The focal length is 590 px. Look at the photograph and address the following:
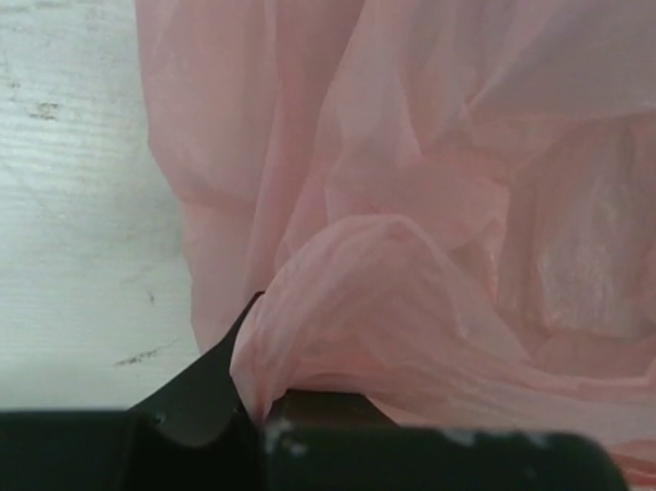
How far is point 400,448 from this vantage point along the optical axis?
1.33 inches

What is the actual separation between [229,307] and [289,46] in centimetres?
10.0

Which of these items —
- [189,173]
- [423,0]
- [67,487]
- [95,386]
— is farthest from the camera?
[95,386]

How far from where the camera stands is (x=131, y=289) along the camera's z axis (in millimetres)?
229

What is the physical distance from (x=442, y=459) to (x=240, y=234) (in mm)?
191

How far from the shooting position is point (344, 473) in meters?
0.03

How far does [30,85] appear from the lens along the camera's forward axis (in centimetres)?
19.1

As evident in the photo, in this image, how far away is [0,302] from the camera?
219 millimetres

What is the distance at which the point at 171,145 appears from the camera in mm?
207

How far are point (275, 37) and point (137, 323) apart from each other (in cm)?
12.5

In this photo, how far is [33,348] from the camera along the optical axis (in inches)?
9.07

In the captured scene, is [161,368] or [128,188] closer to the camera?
[128,188]

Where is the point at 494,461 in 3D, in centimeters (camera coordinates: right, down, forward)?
(0.9, 1.2, 3.4)

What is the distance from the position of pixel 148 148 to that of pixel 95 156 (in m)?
0.02

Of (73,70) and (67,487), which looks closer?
(67,487)

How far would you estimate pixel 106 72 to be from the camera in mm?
195

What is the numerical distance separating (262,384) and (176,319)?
15.8 cm

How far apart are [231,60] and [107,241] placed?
83 millimetres

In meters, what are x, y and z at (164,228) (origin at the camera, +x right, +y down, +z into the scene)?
(-0.063, -0.007, 0.222)

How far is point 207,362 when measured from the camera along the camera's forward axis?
0.325 feet

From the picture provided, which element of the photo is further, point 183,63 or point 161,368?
point 161,368

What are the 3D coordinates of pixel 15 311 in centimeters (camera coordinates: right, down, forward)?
(-12.2, 2.6, 22.2)

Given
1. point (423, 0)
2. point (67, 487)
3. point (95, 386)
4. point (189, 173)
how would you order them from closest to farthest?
point (67, 487) → point (423, 0) → point (189, 173) → point (95, 386)
